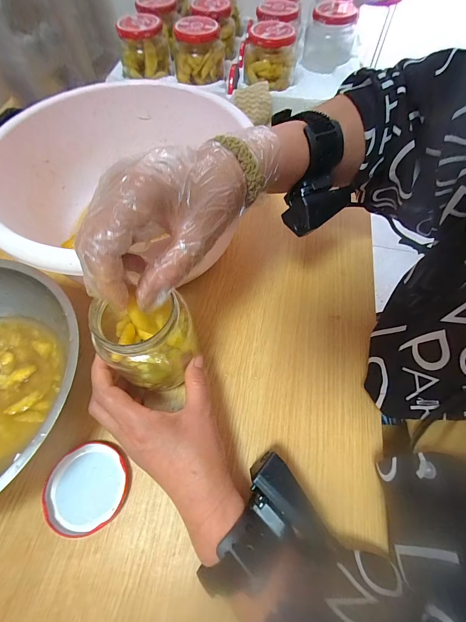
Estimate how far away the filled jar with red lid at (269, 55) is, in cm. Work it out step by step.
Edges: (271, 20), (271, 91)
Physical size: about 11.2 cm
Size in the image = 91 - 20 = 71 px
Focal length: about 280 px
Distance = focal length * physical size / size in the image = 280 * 11.2 / 71 = 44.2 cm
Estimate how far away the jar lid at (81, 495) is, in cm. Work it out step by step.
Edges: (86, 442), (86, 536)
Physical size: about 8.6 cm
Size in the image = 536 - 442 = 94 px
Distance = focal length * physical size / size in the image = 280 * 8.6 / 94 = 25.6 cm
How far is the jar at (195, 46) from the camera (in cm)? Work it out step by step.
Edges: (198, 16), (198, 85)
Physical size: about 11.1 cm
Size in the image = 85 - 16 = 69 px
Distance = focal length * physical size / size in the image = 280 * 11.1 / 69 = 45.0 cm
